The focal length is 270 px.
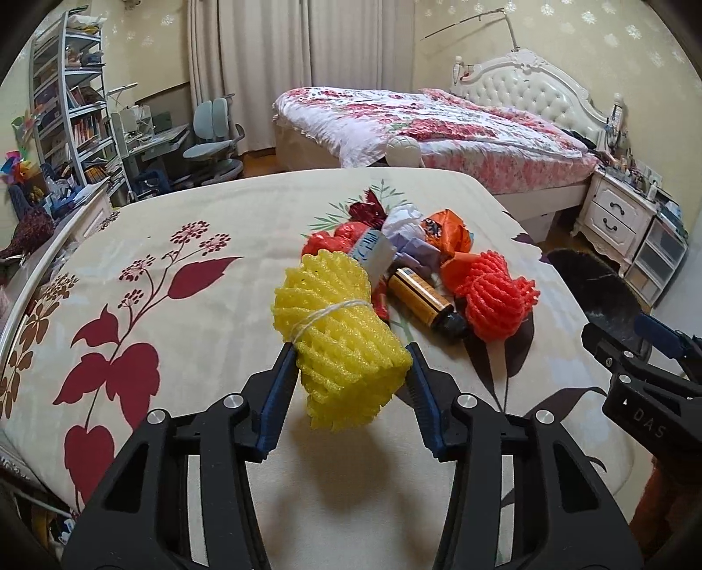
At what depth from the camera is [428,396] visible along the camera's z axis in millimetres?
80

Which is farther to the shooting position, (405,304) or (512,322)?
(405,304)

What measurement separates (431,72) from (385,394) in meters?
3.769

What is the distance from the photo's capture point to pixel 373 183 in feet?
1.272

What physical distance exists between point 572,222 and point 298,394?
86.57 inches

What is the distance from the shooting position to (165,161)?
80.49 inches

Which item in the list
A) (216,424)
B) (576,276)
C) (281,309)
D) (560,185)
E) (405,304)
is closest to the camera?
(216,424)

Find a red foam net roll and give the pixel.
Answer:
(496, 298)

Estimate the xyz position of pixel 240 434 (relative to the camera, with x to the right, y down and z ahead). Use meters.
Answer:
(-0.031, 0.042, 0.062)

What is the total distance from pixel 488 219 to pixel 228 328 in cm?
32.7

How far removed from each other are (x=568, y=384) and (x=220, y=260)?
341mm

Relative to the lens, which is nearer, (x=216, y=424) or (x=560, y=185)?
(x=216, y=424)

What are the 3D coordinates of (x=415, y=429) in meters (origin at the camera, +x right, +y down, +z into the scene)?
(0.037, 0.087, 0.141)

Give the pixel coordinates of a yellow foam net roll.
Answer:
[338,333]

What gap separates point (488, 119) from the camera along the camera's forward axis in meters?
1.161

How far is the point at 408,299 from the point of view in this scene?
7.81 inches

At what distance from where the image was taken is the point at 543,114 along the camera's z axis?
4.997ft

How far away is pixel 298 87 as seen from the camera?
2.233m

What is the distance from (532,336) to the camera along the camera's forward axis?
187 millimetres

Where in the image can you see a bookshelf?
(66, 114)

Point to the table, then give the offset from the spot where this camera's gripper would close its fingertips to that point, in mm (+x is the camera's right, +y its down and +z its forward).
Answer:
(198,272), offset (-157, -46, 114)

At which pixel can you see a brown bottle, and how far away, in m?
(424,303), 0.188 m
